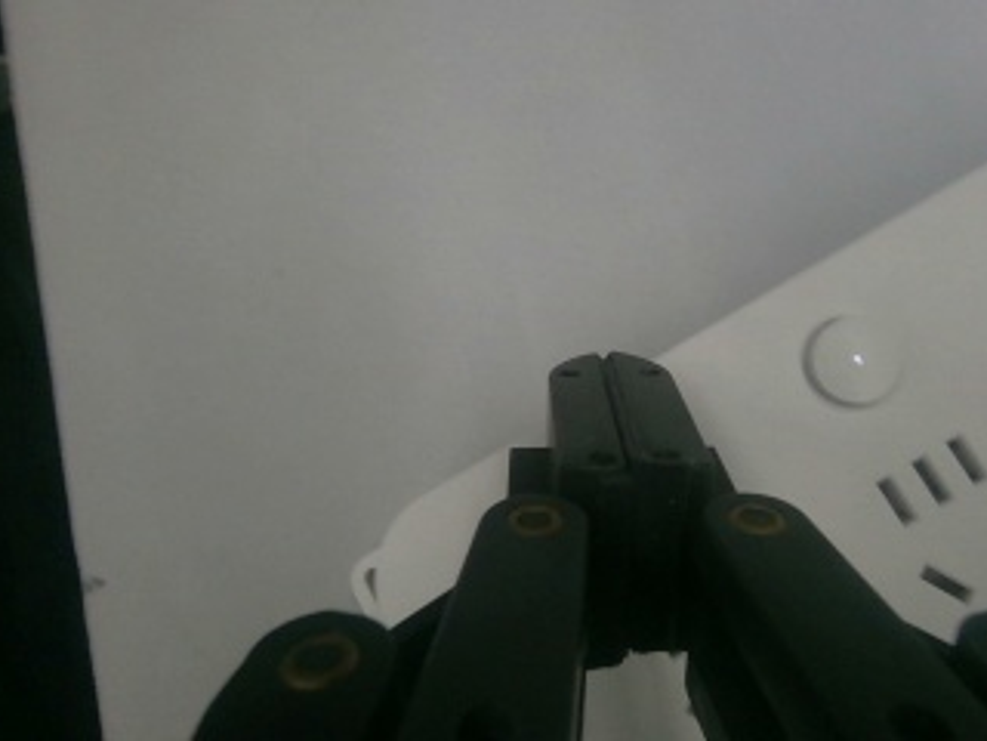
Query: If this photo were flipped top to bottom, which half would the power strip appear in, right or left?
Result: right
Query: If this photo were flipped left to right, which half would the power strip appear in, right or left?
Result: left
Query: In a list sorted by increasing x-coordinate, would an object exactly at the image centre come after or before the button at (852, 347)?
Result: before
Query: To look directly at the button at (852, 347), should a person facing the camera head-on turn left or right?
Result: left
